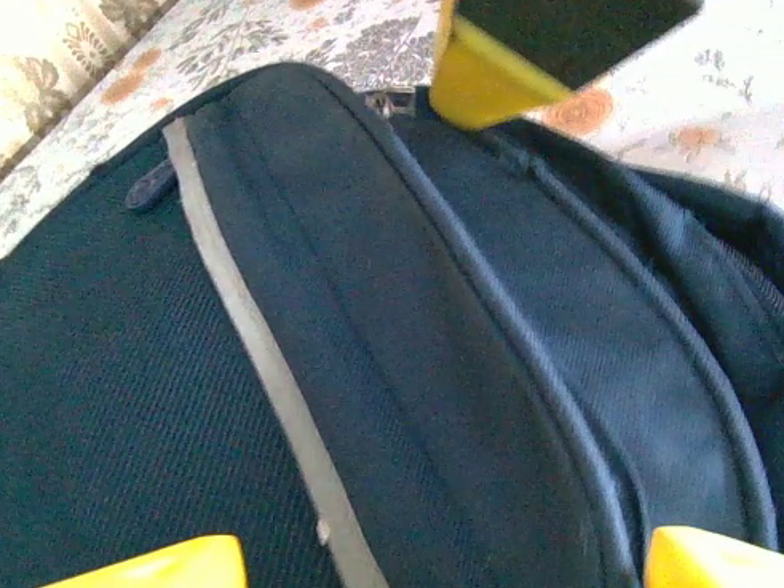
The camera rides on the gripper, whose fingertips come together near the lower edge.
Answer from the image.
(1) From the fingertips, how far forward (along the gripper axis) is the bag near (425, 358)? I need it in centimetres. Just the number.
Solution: 5.4
